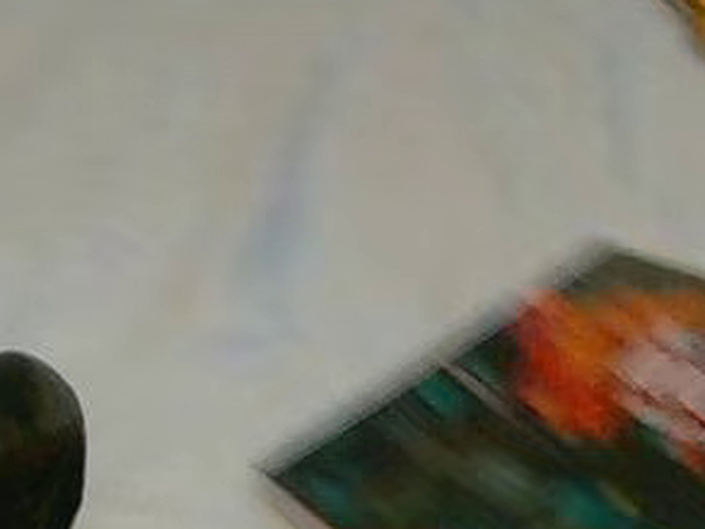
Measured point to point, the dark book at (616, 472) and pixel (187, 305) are 19 cm apart.
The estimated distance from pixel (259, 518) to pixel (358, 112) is 34 cm.
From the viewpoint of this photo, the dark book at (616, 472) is 30 cm away.
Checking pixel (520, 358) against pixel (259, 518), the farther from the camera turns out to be pixel (520, 358).
